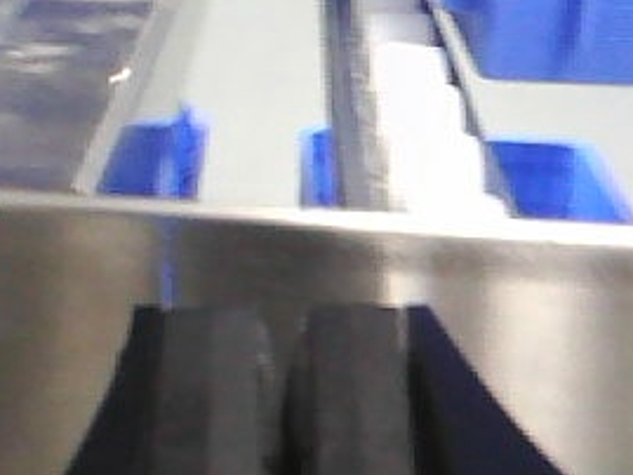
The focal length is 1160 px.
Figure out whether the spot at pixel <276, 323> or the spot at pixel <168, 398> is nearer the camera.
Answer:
the spot at pixel <168, 398>
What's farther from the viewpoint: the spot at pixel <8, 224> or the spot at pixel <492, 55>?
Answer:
the spot at pixel <492, 55>
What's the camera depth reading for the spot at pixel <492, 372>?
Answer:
20.9 cm
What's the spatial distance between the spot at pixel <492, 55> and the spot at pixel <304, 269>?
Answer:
15.7 cm
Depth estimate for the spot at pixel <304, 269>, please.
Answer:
20.5 cm
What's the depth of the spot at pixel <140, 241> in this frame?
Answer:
19.9 cm
